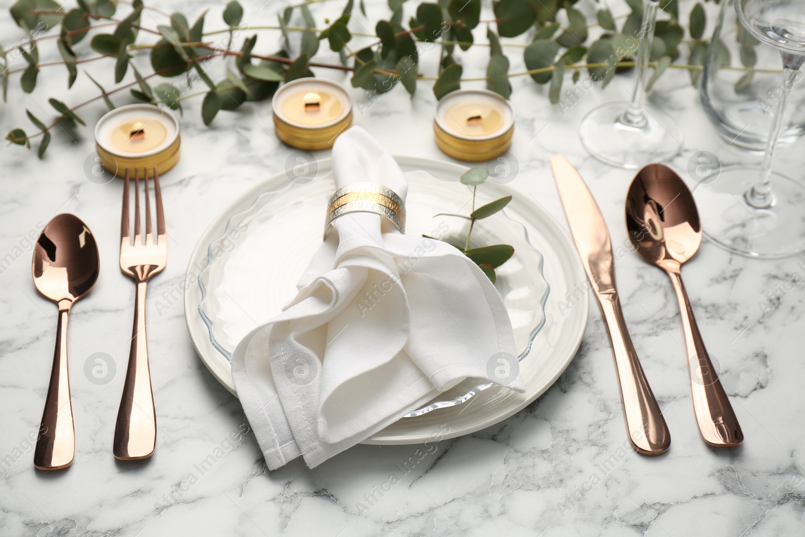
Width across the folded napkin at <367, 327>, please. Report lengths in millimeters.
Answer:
around 156 millimeters
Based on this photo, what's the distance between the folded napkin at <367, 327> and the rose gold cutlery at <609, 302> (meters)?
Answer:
around 0.159 meters
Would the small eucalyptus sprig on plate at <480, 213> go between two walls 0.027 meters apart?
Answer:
no
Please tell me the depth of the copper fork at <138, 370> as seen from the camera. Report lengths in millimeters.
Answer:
around 567 millimeters
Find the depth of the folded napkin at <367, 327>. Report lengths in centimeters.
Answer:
around 54.3 centimeters
